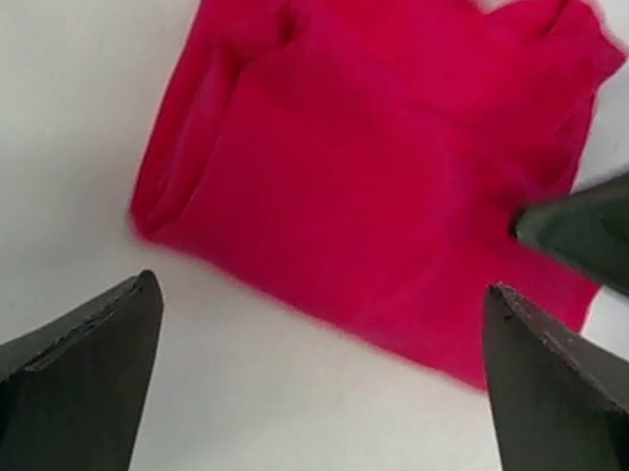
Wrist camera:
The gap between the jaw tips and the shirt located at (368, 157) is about 14.2 centimetres.
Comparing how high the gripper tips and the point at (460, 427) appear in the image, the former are higher.
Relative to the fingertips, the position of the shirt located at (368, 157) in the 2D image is higher.
